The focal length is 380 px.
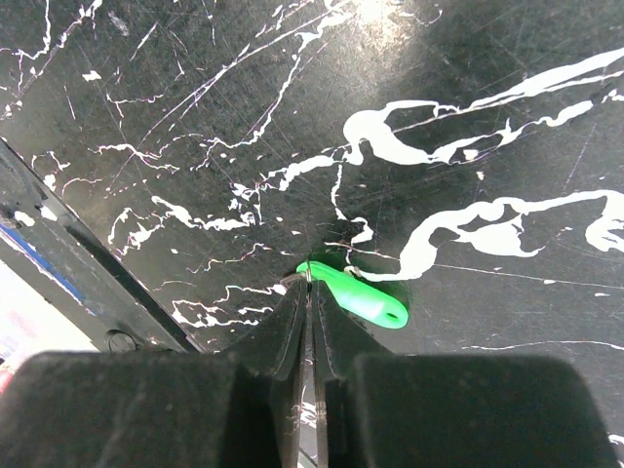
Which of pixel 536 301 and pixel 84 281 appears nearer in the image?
pixel 536 301

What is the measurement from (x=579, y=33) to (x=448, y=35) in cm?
2.6

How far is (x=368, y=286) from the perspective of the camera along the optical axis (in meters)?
0.153

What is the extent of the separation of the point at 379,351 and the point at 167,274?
6.43 inches

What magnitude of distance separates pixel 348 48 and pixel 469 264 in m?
0.078

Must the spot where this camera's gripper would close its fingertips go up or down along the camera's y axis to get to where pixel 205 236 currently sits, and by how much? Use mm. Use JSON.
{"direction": "up", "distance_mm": 20}

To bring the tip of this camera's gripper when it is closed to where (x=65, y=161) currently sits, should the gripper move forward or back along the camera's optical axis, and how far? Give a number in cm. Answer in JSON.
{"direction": "forward", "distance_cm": 3.3}

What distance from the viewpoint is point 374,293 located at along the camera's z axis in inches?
5.96

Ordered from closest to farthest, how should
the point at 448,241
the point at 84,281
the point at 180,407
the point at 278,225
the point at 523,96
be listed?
the point at 180,407 < the point at 523,96 < the point at 448,241 < the point at 278,225 < the point at 84,281

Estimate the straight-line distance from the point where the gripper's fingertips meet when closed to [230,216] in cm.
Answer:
4.5

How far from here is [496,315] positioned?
0.138 metres

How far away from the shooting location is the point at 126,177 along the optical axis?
0.172 meters

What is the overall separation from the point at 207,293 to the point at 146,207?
0.058 m

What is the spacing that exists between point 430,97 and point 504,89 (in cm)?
1.7

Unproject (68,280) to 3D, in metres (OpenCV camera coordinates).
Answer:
(-0.182, 0.032, 0.282)

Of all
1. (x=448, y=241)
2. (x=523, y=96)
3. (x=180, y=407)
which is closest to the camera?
(x=180, y=407)

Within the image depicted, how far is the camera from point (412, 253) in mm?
135

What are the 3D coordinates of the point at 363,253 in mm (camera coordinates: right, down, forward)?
(19, 6, 144)

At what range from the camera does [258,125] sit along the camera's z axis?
12.6 cm

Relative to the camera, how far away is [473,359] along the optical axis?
33 mm

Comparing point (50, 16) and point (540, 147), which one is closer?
point (540, 147)

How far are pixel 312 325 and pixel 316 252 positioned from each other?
0.058 metres

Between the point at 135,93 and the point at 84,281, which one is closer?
the point at 135,93

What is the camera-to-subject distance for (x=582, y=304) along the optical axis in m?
0.121

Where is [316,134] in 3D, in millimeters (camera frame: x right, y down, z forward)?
(1, -32, 120)

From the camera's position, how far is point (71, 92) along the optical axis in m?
0.151

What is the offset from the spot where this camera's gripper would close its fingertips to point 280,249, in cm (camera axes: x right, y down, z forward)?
(-1.2, -1.5, 1.2)
